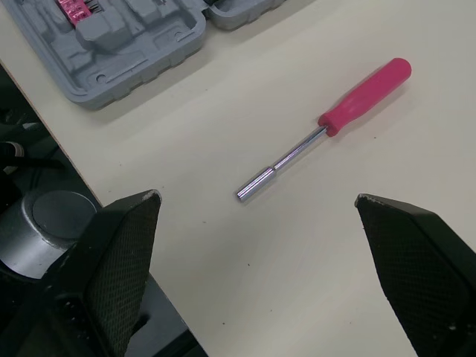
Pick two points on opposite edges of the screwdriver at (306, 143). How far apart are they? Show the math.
True span: about 17.2 cm
Edges: (238, 198), (408, 62)
Apparent span = sqrt((408 - 238)^2 + (198 - 62)^2) = 218 px
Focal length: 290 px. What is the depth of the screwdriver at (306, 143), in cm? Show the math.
Distance from the camera = focal length * true span / apparent span = 290 * 17.2 / 218 = 22.9 cm
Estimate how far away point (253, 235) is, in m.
0.212
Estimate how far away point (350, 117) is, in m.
0.218
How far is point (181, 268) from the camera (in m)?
0.205
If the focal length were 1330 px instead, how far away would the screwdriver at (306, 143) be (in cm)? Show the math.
Distance from the camera = focal length * true span / apparent span = 1330 * 17.2 / 218 = 104.9 cm
